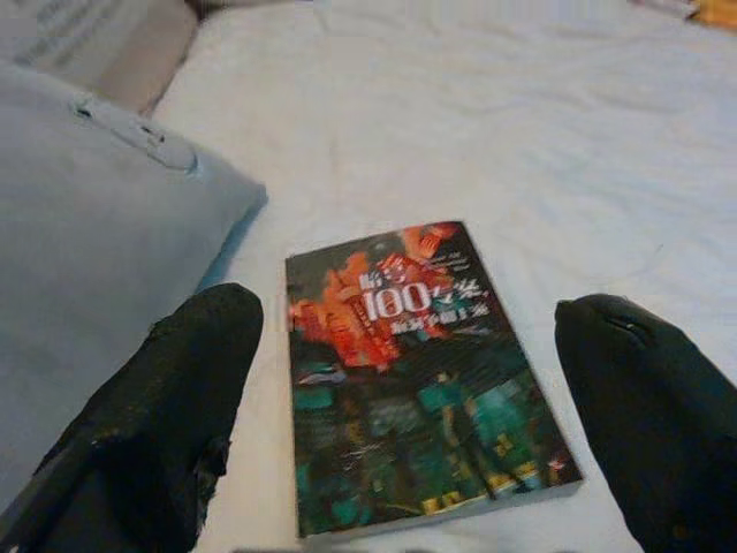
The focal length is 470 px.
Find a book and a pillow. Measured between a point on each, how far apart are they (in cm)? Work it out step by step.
Book: pixel (426, 423), depth ≈ 26.3 cm
Pillow: pixel (119, 212), depth ≈ 25.8 cm
Offset in the image plane ≈ 20.6 cm
Depth offset = 26.3 - 25.8 = 0.5 cm
Straight-line distance = √(offset in the image plane² + depth offset²) = √(20.6² + 0.5²) = 20.6 cm
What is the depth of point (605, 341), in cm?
8.2
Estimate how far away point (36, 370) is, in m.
0.192
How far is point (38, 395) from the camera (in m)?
0.189
